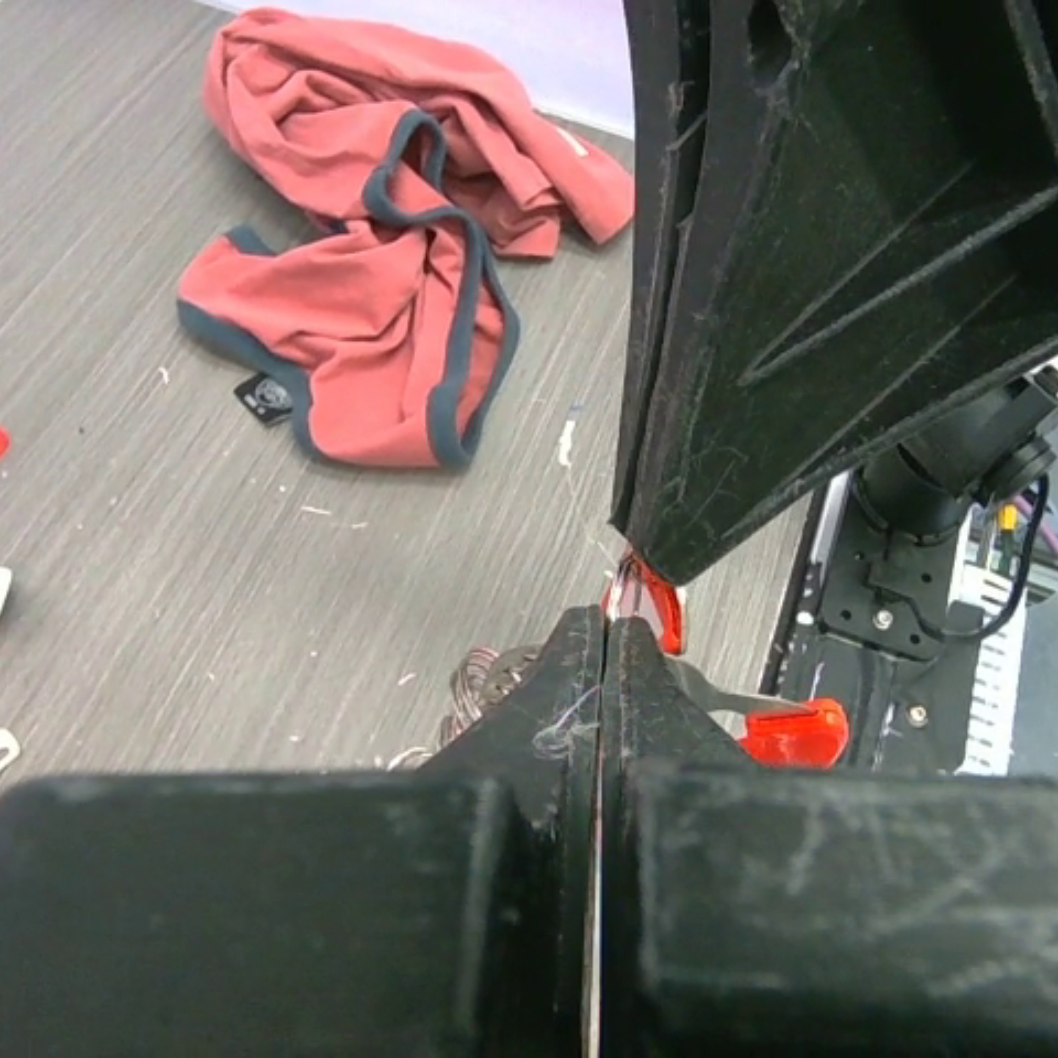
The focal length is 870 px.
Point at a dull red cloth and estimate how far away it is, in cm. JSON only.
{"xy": [386, 131], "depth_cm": 52.7}
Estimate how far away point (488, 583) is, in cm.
47.6
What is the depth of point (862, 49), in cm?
10.3
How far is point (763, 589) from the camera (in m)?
0.491
